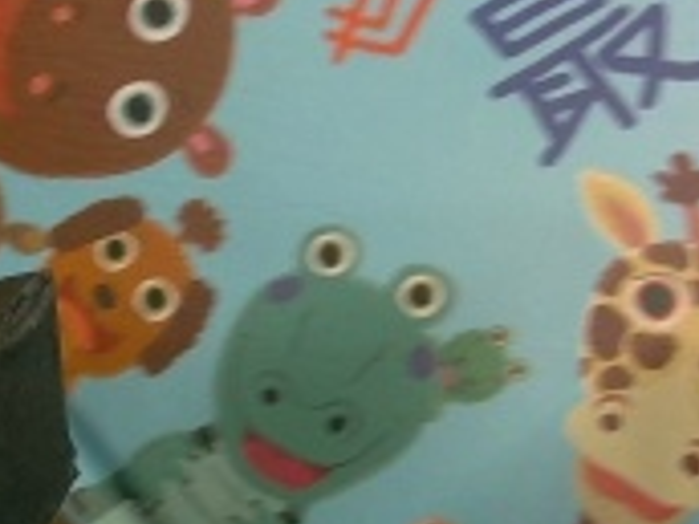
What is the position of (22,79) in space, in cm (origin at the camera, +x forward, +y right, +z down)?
(14.7, -5.4, -3.0)

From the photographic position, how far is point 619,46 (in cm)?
13.3

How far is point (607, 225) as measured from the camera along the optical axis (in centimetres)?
12.4

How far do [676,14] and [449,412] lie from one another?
0.226 feet

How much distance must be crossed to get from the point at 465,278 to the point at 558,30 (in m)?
0.042

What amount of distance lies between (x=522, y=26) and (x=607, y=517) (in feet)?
0.240

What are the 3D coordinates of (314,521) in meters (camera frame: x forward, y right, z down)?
(0.118, -0.005, 0.035)

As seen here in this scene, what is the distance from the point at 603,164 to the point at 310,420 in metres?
0.055

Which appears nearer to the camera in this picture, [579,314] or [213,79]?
[579,314]

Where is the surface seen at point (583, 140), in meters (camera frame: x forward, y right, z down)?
(0.129, 0.034, -0.017)

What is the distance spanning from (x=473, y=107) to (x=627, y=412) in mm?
50

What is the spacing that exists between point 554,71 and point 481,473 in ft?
0.199

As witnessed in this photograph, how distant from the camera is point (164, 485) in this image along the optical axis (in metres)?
0.124

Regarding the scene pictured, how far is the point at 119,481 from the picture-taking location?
0.126 m

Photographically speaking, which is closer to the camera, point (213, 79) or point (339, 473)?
point (339, 473)

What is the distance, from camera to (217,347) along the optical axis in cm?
12.9

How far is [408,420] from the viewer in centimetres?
12.0

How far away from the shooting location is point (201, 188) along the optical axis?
0.138 m

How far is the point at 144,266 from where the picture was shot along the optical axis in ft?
0.445

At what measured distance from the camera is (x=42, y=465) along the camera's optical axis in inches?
3.45

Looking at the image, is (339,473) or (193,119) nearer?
(339,473)
